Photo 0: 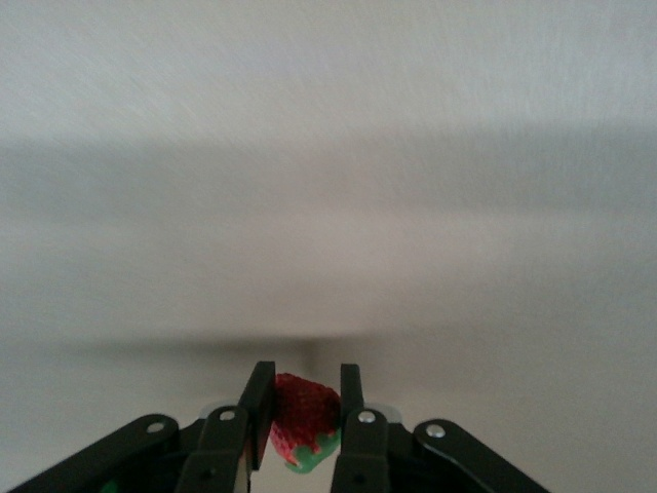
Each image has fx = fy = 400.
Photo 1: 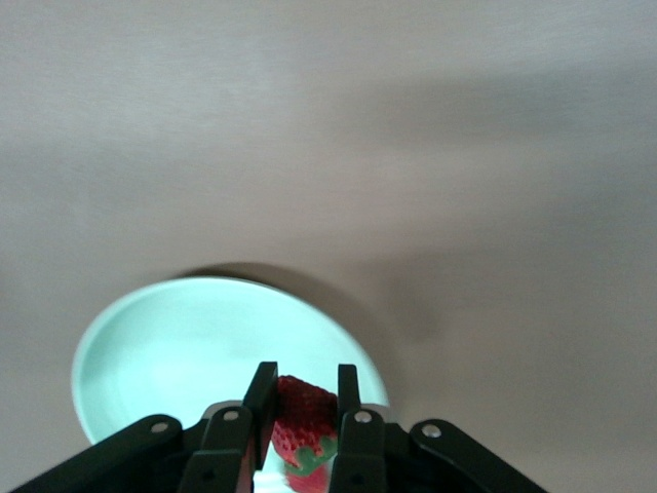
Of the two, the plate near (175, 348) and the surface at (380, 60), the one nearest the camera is the surface at (380, 60).
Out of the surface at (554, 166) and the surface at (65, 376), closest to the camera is the surface at (554, 166).
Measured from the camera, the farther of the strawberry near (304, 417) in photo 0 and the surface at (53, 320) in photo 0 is the surface at (53, 320) in photo 0.
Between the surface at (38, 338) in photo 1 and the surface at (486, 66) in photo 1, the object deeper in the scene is the surface at (38, 338) in photo 1.
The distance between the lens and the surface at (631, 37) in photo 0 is 5.5 inches.
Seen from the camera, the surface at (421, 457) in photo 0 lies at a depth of 4.2 inches.
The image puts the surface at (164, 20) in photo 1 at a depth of 7.7 inches.
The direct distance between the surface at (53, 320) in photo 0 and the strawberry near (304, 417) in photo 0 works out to 4.9 inches.
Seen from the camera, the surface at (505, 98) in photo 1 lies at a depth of 7.9 inches.
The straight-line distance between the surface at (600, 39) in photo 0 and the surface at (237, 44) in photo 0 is 5.1 inches.
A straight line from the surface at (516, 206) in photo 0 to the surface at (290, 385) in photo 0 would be 4.5 inches long.
